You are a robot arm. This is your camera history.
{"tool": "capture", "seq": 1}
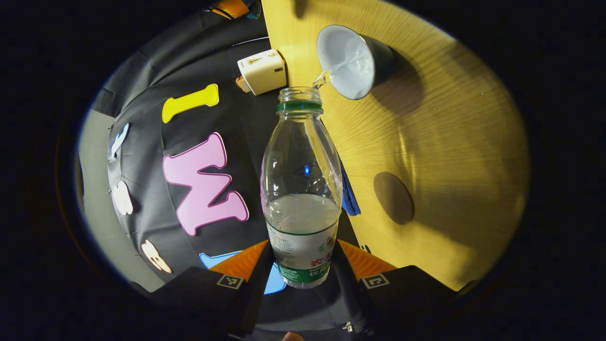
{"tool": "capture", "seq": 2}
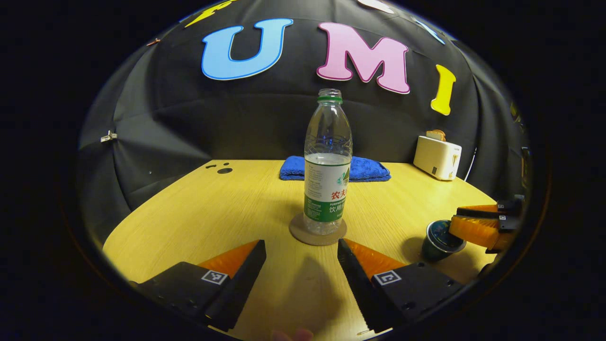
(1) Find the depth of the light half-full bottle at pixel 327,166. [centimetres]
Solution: 17.0
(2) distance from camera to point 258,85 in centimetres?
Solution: 37.7
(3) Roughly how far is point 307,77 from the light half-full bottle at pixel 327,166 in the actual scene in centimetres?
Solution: 37.6
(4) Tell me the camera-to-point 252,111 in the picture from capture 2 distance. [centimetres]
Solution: 43.0
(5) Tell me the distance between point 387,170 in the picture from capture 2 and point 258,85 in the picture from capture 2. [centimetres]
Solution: 49.7
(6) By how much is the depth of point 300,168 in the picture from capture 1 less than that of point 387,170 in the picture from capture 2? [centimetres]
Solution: 32.7
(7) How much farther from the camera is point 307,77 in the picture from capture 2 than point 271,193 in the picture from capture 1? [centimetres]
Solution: 27.8
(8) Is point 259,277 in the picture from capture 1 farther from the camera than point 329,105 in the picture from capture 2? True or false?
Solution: False.
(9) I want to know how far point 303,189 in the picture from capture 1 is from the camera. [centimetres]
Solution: 9.0
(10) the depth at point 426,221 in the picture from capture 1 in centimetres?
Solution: 12.8
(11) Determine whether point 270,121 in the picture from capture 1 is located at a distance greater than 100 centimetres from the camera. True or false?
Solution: False.
